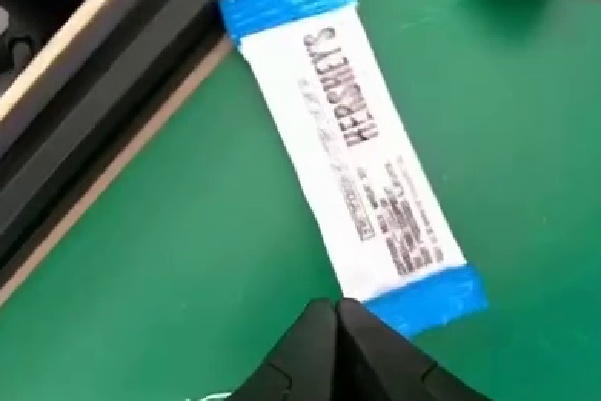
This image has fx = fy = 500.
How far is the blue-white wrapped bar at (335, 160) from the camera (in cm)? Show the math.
Real span ≈ 3.0 cm
Edge pixels: (296, 177), (405, 131)
Span in the image = √((405 − 296)² + (177 − 131)²) = 118 px
Distance from the camera = focal length × real span / span in the image = 500 × 3.0 / 118 = 12.7 cm
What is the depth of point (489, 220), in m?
0.125
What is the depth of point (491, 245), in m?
0.125
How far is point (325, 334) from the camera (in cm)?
8.5
